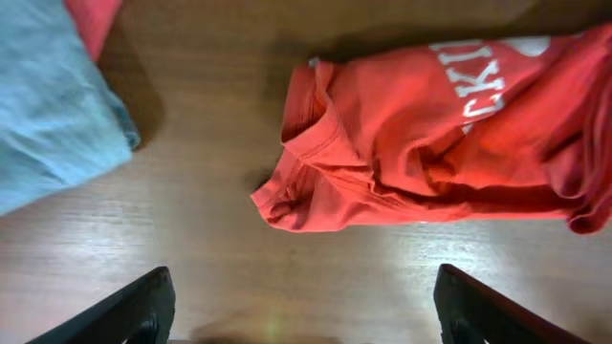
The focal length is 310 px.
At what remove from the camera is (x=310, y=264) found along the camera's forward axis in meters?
0.332

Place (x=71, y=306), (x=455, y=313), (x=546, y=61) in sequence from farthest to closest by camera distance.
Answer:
(x=71, y=306) → (x=546, y=61) → (x=455, y=313)

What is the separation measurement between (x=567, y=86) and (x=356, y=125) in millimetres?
169

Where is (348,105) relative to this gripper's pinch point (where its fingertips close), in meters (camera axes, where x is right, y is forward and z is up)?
(0.033, 0.145, 0.086)

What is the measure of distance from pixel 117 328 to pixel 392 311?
0.348 metres

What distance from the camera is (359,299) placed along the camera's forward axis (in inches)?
13.85

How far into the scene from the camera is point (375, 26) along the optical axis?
253 mm

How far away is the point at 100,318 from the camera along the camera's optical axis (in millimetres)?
63

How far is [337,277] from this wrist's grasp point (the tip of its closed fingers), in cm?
26.0

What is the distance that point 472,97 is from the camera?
239mm

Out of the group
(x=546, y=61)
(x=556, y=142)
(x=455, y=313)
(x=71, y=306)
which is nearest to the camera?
(x=455, y=313)

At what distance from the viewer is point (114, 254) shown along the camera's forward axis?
1.052ft

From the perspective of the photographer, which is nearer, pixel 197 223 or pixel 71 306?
pixel 197 223

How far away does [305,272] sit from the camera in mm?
336

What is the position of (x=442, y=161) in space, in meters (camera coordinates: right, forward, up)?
(0.116, 0.267, 0.009)

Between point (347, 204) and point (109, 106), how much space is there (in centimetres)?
21.0

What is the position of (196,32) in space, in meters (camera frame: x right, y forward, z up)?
(-0.090, 0.250, 0.114)

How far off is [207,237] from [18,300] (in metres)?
0.228

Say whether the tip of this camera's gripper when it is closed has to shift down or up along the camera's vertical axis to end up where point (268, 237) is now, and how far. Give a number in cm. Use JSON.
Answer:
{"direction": "down", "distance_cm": 3.3}

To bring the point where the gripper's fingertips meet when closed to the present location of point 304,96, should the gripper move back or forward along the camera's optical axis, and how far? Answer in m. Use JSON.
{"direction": "forward", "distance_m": 0.142}

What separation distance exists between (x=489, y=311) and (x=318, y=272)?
0.281m

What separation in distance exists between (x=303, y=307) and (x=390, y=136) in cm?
22.0

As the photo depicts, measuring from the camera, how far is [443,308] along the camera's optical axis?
3.59 inches

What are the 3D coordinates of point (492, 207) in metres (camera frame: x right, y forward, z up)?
(0.168, 0.279, -0.032)

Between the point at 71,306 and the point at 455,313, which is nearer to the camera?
the point at 455,313

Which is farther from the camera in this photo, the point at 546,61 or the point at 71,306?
the point at 71,306

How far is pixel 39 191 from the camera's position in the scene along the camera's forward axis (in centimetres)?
23.9
